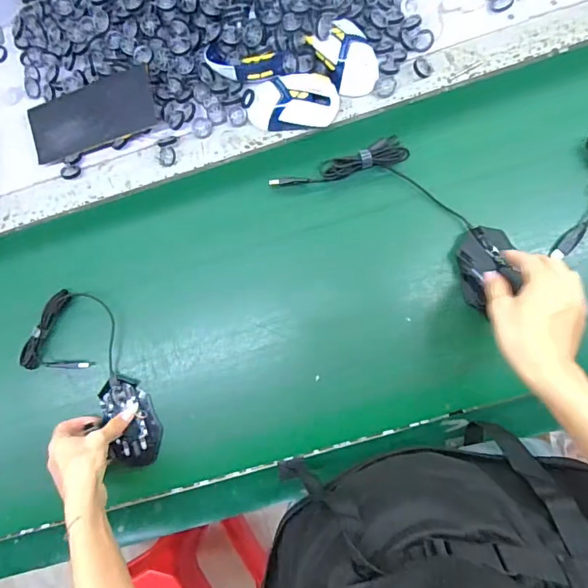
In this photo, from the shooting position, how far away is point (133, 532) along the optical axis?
1.832 feet

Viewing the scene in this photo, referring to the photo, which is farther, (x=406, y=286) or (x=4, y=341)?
(x=4, y=341)

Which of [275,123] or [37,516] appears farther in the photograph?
[37,516]

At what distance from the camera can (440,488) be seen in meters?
0.401

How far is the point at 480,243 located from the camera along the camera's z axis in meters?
0.561

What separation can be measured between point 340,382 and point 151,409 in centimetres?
25.0

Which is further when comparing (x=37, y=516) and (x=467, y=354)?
(x=37, y=516)

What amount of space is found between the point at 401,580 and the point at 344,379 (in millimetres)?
282

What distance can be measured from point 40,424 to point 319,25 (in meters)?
0.683

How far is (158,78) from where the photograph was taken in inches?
22.84

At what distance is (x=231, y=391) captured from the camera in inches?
22.69

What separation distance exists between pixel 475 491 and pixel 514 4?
59.1 centimetres

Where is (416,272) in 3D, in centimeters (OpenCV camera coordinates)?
(15.3, -2.6, 57.3)

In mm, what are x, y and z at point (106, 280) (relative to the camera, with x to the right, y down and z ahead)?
(-258, -19, 596)

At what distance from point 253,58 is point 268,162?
0.125 metres

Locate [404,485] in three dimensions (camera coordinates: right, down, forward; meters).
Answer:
(0.101, 0.177, 0.415)

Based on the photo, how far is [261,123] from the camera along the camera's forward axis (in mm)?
589

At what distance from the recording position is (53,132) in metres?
0.585

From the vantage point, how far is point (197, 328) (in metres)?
0.582

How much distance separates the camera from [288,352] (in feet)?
1.900

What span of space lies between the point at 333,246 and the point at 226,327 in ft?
0.572
